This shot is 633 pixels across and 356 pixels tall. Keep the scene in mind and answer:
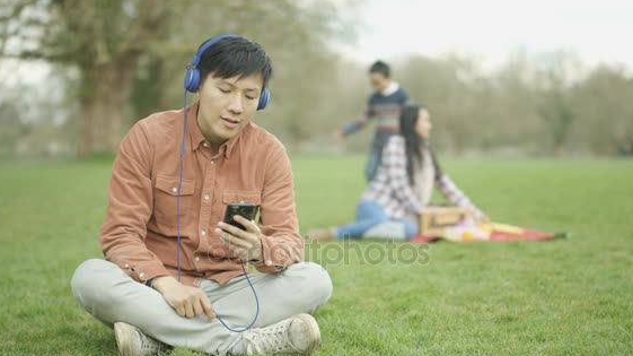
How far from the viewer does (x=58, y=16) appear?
18020mm

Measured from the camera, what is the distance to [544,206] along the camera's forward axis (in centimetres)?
1025

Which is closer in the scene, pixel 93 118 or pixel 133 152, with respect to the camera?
pixel 133 152

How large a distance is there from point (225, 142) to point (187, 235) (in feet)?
1.73

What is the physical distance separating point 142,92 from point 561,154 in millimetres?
31805

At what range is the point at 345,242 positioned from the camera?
6693 mm

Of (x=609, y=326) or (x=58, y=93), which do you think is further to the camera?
(x=58, y=93)

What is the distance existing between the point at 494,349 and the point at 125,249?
188 cm

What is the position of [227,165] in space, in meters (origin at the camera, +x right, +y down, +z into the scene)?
(-0.48, -0.07, 3.29)

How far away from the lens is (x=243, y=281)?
3.29 metres

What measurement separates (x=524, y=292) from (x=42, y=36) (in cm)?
1790

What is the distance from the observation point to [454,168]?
2270cm

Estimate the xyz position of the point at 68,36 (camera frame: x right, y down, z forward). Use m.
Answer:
(-7.49, -4.26, 18.45)

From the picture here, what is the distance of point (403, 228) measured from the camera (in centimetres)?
676

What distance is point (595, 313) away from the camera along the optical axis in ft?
11.9

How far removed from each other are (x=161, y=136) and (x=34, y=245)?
13.9 ft

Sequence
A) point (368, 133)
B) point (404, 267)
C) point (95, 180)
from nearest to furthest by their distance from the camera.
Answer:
1. point (404, 267)
2. point (95, 180)
3. point (368, 133)

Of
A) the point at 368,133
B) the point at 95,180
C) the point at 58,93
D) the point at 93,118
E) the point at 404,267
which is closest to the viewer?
the point at 404,267

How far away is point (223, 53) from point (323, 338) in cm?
161

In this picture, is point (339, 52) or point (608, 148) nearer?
point (339, 52)

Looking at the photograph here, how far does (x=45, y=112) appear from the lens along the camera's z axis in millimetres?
31071

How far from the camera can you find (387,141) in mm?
8147

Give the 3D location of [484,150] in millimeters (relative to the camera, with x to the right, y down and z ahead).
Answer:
(13183, -2123, 47735)
